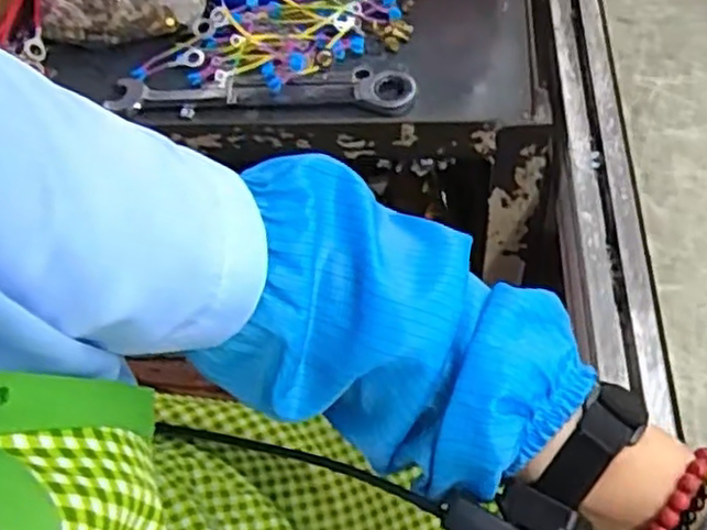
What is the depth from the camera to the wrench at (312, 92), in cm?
57.6
